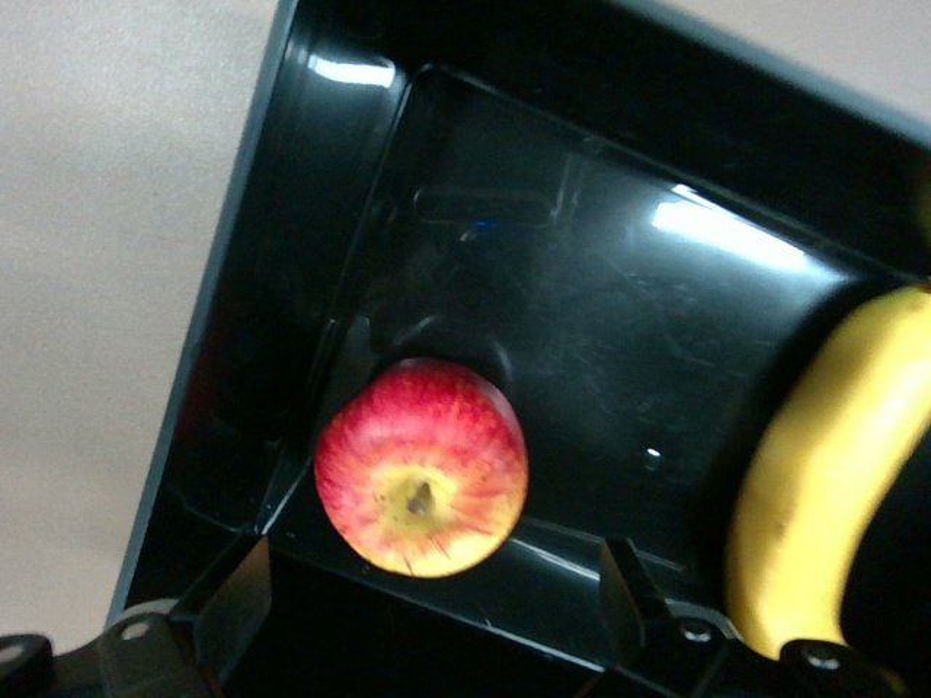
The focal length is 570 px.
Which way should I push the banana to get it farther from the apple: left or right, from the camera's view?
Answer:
right
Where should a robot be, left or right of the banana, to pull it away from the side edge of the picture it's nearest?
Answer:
left
